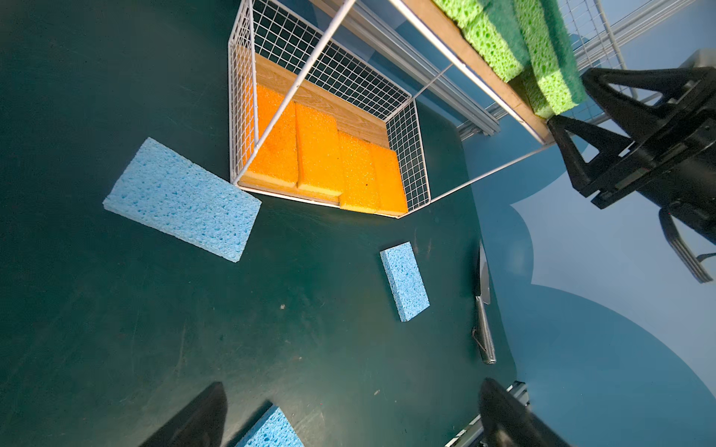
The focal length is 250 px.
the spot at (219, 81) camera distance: 31 cm
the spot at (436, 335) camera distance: 48 cm
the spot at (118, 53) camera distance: 25 cm
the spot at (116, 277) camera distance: 22 cm
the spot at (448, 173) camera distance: 65 cm
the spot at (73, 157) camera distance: 22 cm
